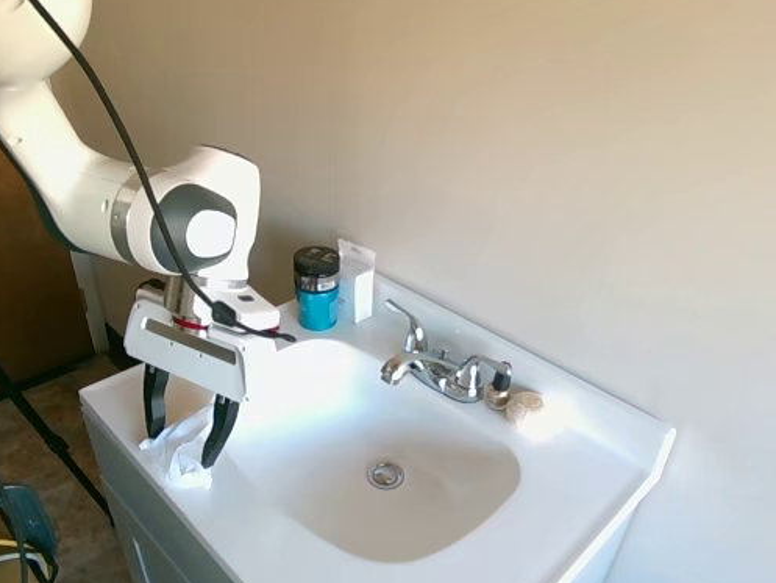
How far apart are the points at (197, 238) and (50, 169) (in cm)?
14.2
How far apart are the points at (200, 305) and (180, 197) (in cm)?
13.2
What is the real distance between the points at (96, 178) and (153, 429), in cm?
30.7
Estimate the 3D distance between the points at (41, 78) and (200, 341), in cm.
31.9
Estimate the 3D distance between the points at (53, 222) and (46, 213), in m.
0.011
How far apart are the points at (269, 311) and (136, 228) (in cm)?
17.0
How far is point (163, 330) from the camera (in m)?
0.709
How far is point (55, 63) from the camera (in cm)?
41.1
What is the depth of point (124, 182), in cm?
56.1
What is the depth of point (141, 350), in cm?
72.7
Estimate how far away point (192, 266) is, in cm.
57.9
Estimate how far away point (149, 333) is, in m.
0.718
